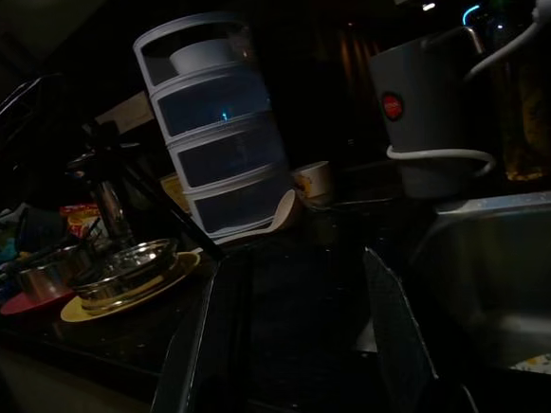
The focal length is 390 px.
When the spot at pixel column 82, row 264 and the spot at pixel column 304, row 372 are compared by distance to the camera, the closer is the spot at pixel column 304, row 372.
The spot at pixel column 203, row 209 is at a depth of 30.5 inches.
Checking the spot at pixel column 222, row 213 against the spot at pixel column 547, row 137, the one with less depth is the spot at pixel column 547, row 137.
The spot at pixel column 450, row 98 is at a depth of 22.0 inches.
